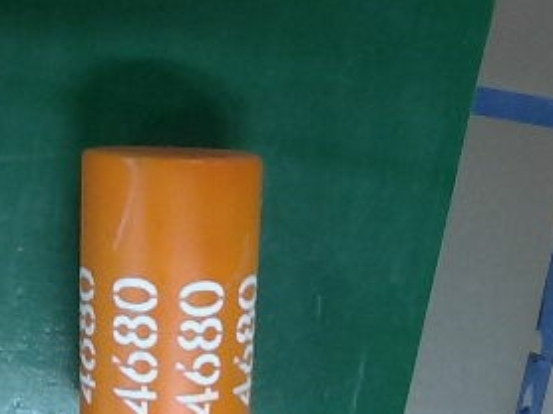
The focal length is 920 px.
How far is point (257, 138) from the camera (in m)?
0.252
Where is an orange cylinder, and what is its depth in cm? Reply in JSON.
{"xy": [168, 279], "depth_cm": 22.1}
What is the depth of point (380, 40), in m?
0.249
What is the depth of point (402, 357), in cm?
26.6
